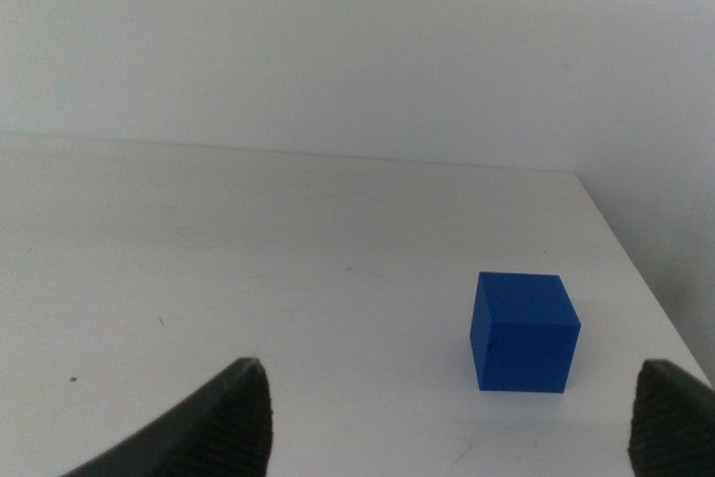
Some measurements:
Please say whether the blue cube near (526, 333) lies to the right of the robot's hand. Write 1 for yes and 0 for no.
1
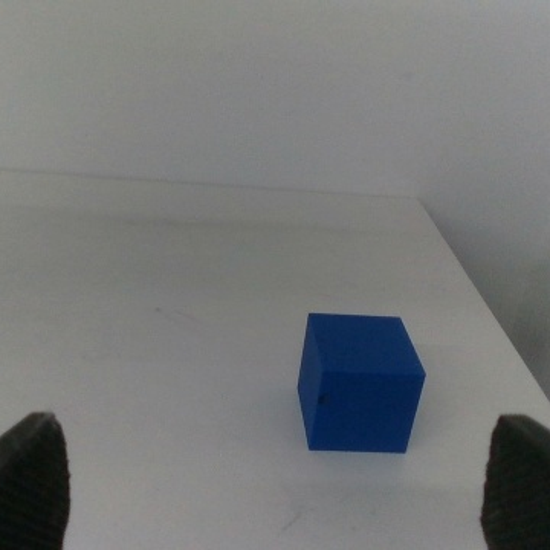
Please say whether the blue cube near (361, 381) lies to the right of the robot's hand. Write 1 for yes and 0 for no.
1
